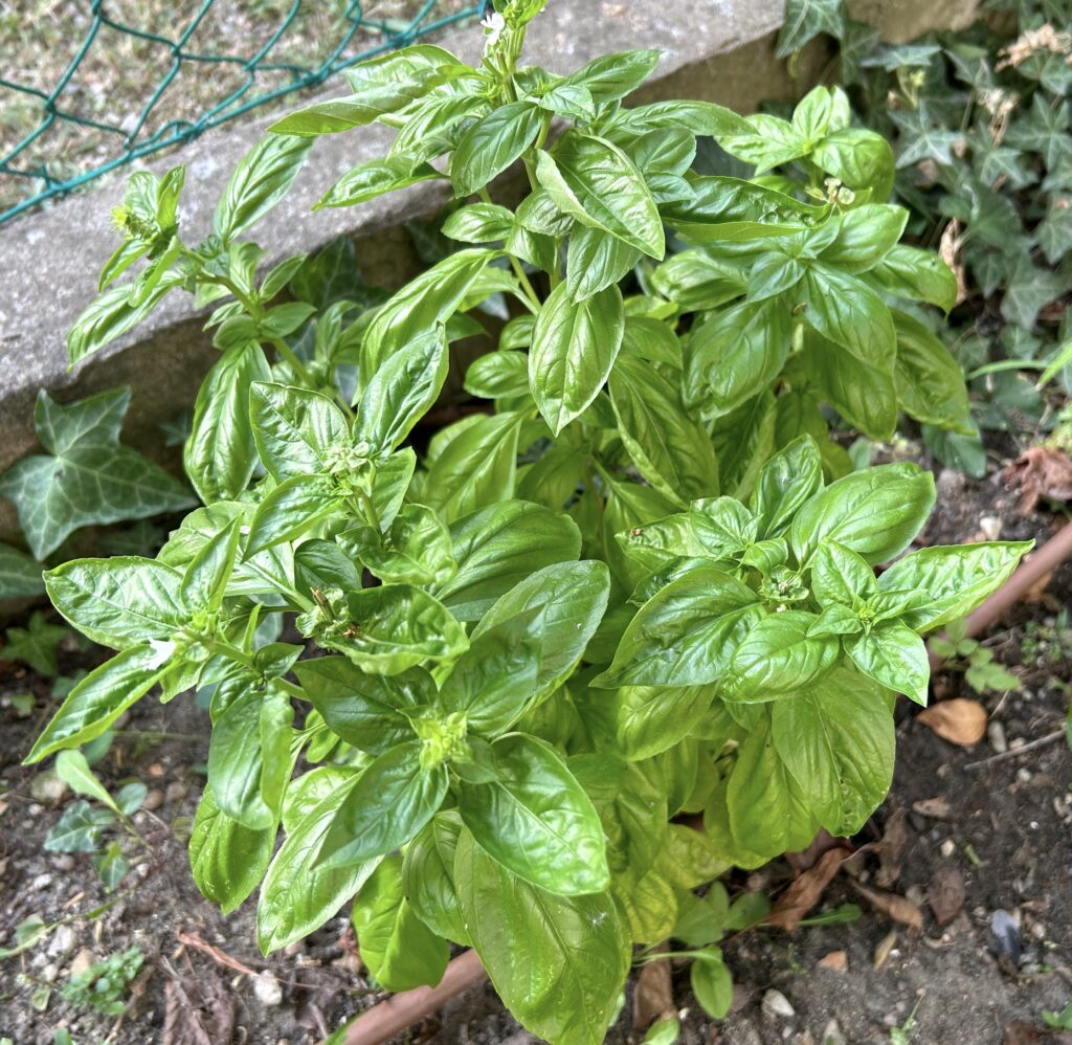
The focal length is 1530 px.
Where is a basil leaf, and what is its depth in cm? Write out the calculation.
Position in the image: (307, 881)
Endpoints: (270, 952), (358, 778)
Size in pixels = √((358 - 270)² + (952 - 778)²) = 195 px
Real size ≈ 7.5 cm
Distance = focal length × real size / size in pixels = 1530 × 7.5 / 195 = 58.8 cm
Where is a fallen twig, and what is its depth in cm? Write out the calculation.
Position in the image: (1019, 750)
Endpoints: (966, 769), (1065, 732)
Size in pixels = √((1065 - 966)² + (769 - 732)²) = 106 px
Real size ≈ 5.5 cm
Distance = focal length × real size / size in pixels = 1530 × 5.5 / 106 = 79.4 cm
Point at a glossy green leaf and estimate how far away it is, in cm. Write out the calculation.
Position in the image: (574, 352)
Endpoints: (549, 424), (608, 287)
Size in pixels = √((608 - 549)² + (424 - 287)²) = 149 px
Real size ≈ 5.8 cm
Distance = focal length × real size / size in pixels = 1530 × 5.8 / 149 = 59.6 cm
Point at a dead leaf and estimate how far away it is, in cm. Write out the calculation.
Position in the image: (952, 257)
Endpoints: (948, 223), (961, 302)
Size in pixels = √((961 - 948)² + (302 - 223)²) = 80 px
Real size ≈ 4.6 cm
Distance = focal length × real size / size in pixels = 1530 × 4.6 / 80 = 88.0 cm
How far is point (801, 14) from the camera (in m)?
0.865
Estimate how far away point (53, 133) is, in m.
0.901
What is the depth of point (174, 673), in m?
0.547
